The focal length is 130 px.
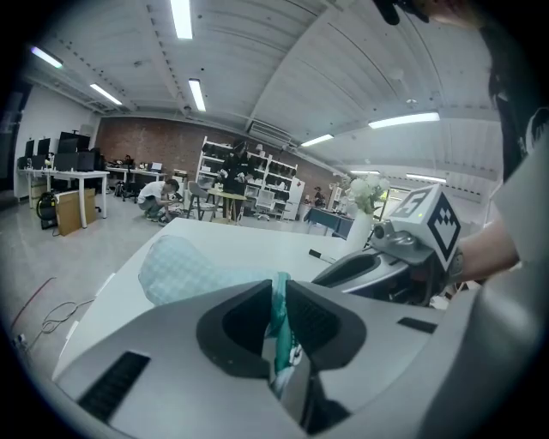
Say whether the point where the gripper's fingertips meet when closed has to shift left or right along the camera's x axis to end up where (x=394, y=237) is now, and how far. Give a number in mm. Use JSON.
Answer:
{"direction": "right", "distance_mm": 133}

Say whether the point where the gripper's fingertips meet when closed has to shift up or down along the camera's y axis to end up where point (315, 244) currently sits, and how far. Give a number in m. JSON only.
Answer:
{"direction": "down", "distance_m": 0.049}

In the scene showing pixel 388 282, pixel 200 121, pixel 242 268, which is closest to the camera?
pixel 388 282

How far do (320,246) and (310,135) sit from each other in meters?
4.228

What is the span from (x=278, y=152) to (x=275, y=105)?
185.8 cm

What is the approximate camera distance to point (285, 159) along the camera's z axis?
14.389 ft

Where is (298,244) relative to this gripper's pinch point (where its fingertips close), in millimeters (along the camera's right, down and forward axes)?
(69, 40, 351)

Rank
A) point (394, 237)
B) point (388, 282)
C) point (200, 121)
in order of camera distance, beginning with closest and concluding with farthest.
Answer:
point (388, 282)
point (394, 237)
point (200, 121)

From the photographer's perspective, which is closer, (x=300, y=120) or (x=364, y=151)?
(x=300, y=120)

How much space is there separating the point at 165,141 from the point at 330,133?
193.25 inches

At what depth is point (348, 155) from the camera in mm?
4016

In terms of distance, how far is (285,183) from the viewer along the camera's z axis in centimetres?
439.1

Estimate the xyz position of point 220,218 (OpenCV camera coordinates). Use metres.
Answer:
(-0.955, -0.014, 2.108)

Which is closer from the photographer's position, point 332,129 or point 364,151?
point 332,129

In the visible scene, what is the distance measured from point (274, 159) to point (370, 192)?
171.20 inches

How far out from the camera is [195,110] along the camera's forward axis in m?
2.808

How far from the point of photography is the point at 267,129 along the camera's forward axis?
345.0 cm

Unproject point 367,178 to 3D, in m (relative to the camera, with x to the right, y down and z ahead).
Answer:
(0.322, -0.143, 0.396)

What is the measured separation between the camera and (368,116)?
1856mm

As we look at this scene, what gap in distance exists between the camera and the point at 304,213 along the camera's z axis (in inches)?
190.61

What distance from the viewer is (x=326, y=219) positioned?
2215mm

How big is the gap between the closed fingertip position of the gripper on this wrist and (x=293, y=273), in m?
0.187

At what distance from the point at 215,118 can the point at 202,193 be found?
3.139m

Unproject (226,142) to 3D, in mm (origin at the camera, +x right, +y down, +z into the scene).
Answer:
(-1655, -2531, 3778)

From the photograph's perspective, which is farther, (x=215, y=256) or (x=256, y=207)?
(x=256, y=207)

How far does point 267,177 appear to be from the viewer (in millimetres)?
4063

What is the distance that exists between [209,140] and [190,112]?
1.129 m
